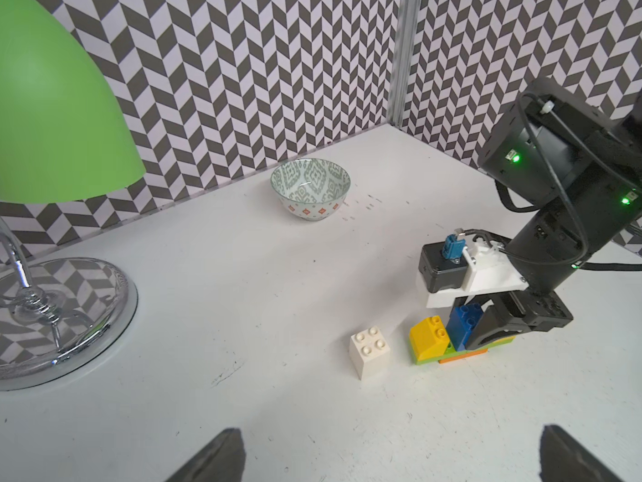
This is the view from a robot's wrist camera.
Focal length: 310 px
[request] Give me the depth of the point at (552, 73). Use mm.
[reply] roughly 527mm
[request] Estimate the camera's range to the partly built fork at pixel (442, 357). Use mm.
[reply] roughly 313mm
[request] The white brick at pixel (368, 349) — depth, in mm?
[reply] roughly 296mm
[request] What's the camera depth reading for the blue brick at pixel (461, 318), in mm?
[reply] roughly 292mm
